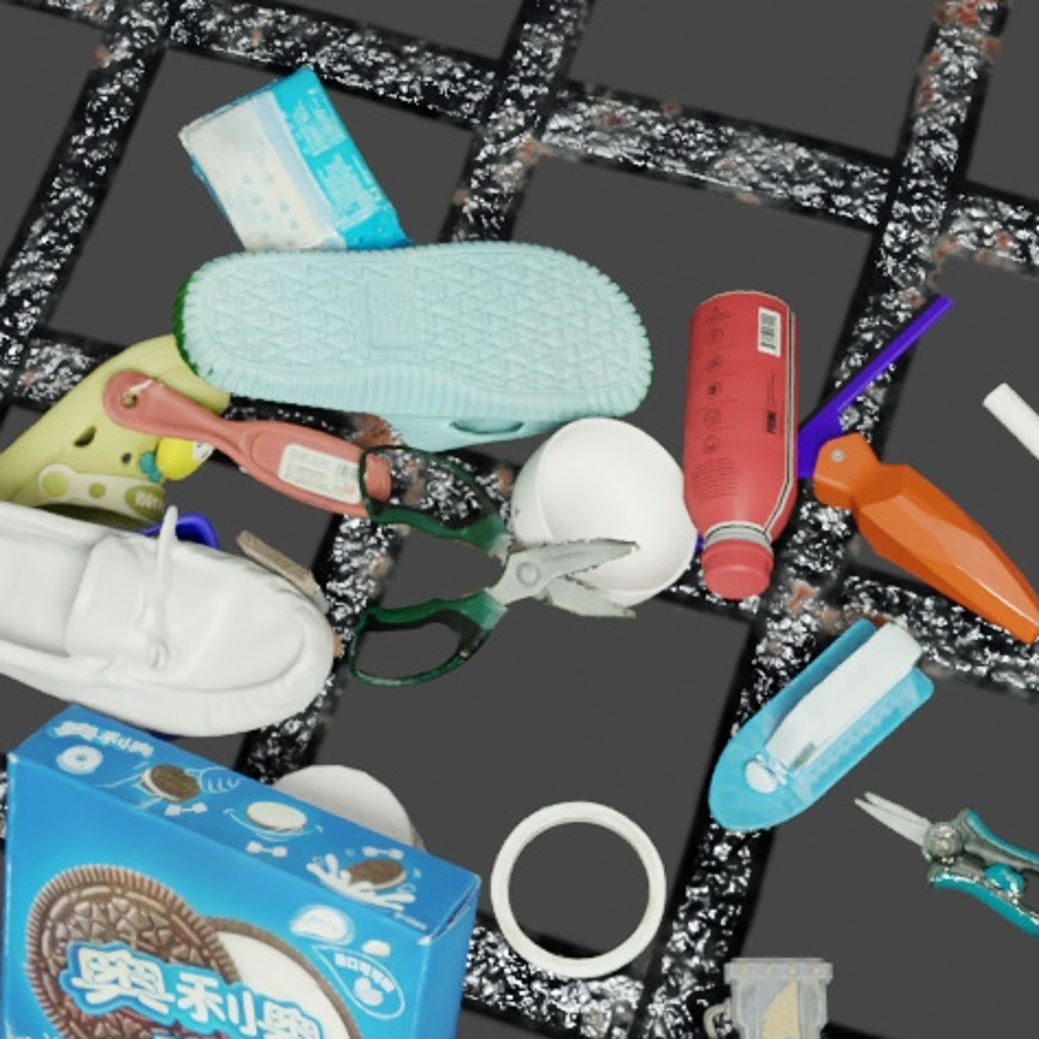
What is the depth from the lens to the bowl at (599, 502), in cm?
111.1
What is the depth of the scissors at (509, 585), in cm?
108.1
